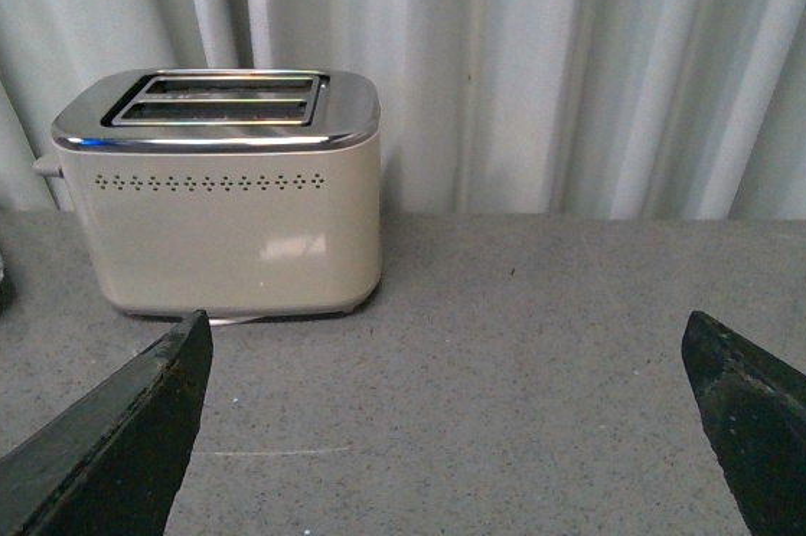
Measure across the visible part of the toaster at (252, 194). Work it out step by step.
Real span ≈ 23.9 cm
Edge pixels: (69, 194), (378, 194)
Span in pixels = 378 - 69 = 309 px
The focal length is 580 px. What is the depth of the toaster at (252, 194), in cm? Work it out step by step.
Depth = focal length * real span / span in pixels = 580 * 23.9 / 309 = 44.9 cm
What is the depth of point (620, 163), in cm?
65.6
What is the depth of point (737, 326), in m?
0.511
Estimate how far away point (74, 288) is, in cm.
54.9
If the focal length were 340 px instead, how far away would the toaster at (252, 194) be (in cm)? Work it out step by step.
Depth = focal length * real span / span in pixels = 340 * 23.9 / 309 = 26.3 cm
